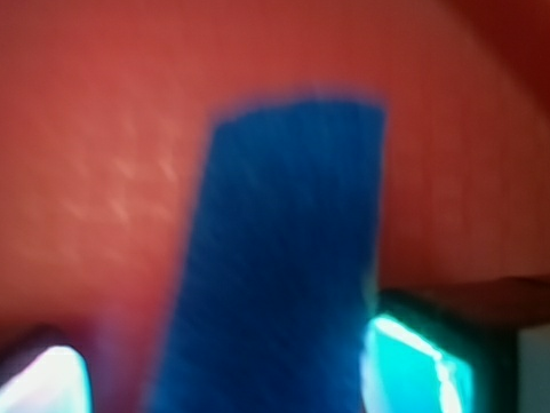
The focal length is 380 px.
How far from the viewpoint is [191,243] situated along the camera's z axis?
84 mm

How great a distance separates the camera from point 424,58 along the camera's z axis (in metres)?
0.10

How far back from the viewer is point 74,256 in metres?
0.08

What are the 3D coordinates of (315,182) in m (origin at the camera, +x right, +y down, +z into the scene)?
(0.009, -0.006, 0.090)

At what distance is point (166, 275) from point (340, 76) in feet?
0.20

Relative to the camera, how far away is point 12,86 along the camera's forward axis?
0.08 meters

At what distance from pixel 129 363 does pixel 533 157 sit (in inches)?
4.38

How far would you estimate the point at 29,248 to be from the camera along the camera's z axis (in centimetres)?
7.8

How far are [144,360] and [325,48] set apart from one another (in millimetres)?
84

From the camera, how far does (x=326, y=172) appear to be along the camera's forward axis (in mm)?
90

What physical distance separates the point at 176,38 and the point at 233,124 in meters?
0.02

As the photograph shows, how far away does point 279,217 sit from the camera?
0.09 metres

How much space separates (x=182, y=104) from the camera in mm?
86

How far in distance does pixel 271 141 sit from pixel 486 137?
54 millimetres

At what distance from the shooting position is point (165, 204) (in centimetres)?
8.4

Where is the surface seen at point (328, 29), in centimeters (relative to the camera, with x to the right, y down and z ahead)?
(1.3, -4.3, 9.2)

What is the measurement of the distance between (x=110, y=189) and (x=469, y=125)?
88mm

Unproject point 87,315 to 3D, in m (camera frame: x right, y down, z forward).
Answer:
(-0.042, 0.024, 0.080)
